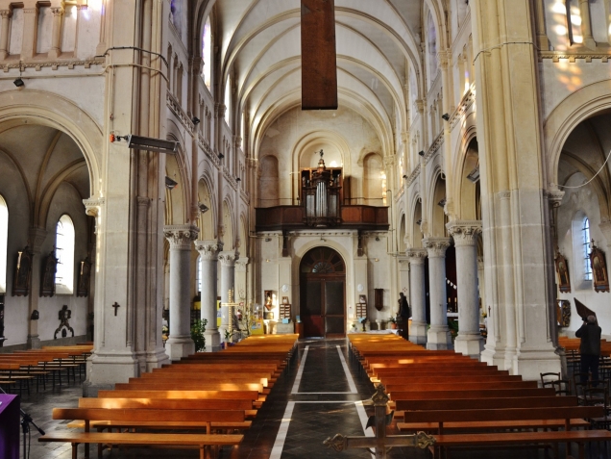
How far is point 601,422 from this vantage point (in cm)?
792

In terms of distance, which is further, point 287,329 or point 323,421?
point 287,329

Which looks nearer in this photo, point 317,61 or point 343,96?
point 317,61

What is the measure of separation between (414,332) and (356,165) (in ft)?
43.0

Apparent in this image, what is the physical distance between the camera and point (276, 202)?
112 feet

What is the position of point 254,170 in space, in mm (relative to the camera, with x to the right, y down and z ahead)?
(-2858, -3259, 32317)

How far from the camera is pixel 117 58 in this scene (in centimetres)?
1268

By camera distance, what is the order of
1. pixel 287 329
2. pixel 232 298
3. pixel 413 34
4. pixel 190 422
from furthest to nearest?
pixel 287 329 > pixel 232 298 > pixel 413 34 > pixel 190 422

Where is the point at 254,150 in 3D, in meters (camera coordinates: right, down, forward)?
(-2.84, -4.36, 32.13)

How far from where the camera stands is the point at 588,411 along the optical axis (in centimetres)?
671

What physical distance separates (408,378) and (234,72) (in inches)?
766

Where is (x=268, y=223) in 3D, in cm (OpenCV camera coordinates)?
(-204, -32, 3210)

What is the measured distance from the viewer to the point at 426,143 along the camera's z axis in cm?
2107

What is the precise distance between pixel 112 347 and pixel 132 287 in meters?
1.29

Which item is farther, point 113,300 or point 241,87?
point 241,87

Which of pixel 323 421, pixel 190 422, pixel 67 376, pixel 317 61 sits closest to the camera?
pixel 317 61

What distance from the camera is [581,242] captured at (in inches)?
805

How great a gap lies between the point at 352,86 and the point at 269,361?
68.1 feet

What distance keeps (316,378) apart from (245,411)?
8248 mm

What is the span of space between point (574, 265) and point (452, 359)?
10.1 meters

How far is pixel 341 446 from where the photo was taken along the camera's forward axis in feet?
14.5

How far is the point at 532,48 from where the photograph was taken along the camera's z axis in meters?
12.1

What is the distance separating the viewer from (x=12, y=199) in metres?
17.7
